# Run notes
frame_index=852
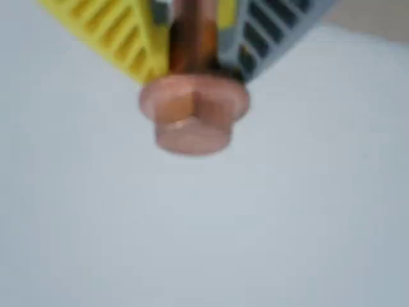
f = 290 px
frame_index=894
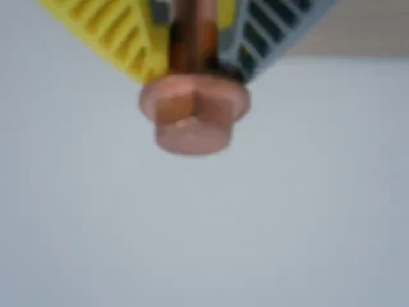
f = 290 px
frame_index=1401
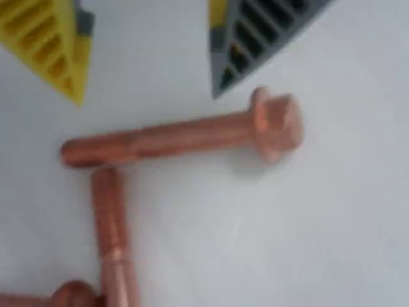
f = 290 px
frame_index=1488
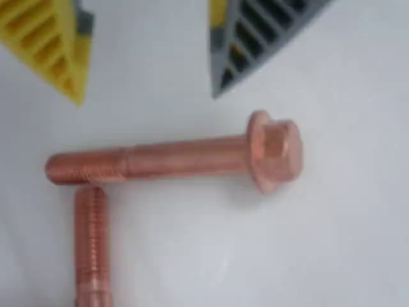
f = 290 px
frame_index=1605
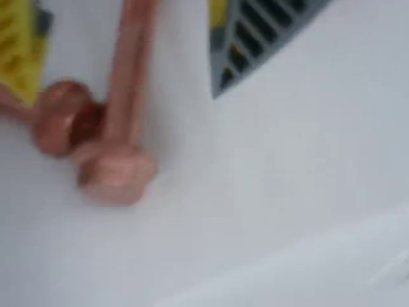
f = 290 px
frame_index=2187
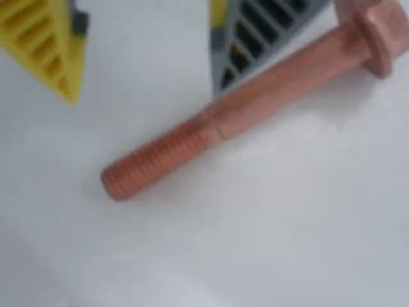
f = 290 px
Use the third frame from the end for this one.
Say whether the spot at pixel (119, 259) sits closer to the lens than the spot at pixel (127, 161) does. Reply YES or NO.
NO
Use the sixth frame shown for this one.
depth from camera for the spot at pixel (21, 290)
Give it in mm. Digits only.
164
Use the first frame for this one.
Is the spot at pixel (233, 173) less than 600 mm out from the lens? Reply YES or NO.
YES
